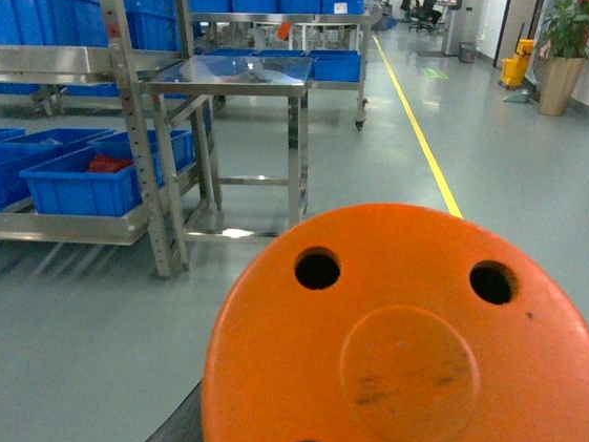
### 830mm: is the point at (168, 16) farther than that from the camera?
yes

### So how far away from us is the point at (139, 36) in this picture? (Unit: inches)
Close to 65.0in.

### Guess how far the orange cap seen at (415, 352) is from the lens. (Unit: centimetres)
That's 6.9cm.

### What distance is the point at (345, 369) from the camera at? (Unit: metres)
That's 0.069m.

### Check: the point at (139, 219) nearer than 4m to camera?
yes

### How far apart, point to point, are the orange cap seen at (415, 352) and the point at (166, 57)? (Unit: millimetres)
roughly 1928mm

